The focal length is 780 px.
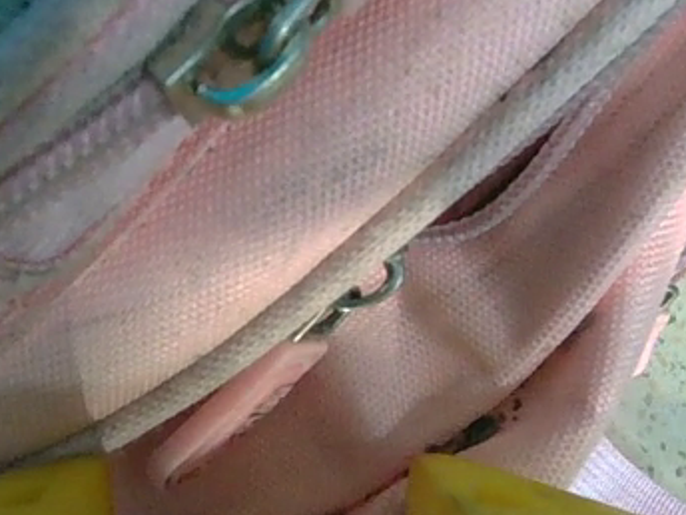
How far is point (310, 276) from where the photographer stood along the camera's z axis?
3.30 inches

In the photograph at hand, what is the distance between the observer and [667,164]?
0.089 metres

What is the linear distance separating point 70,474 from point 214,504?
1.17 inches

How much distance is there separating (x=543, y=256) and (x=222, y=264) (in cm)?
4.0

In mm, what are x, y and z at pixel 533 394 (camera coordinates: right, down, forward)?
(24, 17, 104)

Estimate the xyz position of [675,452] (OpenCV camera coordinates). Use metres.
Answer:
(0.089, 0.052, 0.224)

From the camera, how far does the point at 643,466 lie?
22.2 cm

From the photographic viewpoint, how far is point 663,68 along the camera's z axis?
0.089 m

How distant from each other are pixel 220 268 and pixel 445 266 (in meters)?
0.032

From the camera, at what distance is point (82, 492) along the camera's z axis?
7.9 cm

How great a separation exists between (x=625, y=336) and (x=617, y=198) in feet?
0.061

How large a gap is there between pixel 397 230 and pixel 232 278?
18 mm

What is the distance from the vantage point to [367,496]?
0.346 ft

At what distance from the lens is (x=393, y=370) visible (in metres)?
0.102

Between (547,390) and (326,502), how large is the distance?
32mm

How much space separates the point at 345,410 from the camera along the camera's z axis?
4.09 inches

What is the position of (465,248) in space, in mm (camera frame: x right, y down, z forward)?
(15, -1, 99)

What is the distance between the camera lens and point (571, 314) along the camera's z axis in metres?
0.096
